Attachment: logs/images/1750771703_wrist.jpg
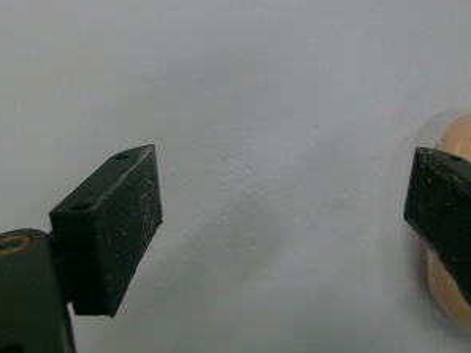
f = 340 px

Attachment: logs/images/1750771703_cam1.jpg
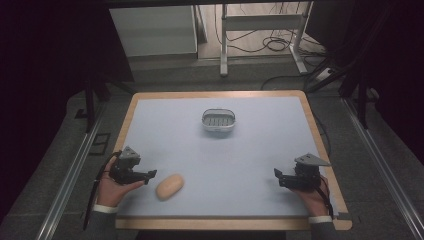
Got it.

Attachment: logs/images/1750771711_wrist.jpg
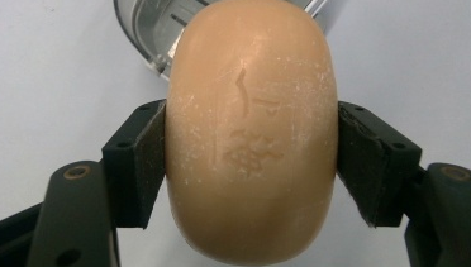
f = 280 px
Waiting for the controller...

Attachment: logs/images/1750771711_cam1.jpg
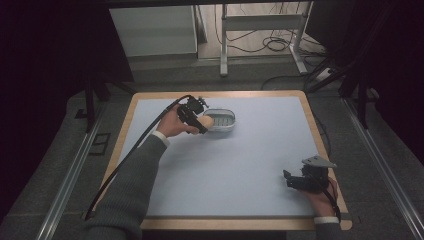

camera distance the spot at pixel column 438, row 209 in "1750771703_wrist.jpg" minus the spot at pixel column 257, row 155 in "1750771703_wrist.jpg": -7 centimetres
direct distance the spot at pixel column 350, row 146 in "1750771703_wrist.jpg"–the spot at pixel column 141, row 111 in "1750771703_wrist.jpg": 10 centimetres
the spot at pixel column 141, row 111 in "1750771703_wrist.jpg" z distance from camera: 16 centimetres
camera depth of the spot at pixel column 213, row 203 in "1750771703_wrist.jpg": 15 centimetres
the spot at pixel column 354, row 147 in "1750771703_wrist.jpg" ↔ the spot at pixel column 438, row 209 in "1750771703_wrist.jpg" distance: 7 centimetres
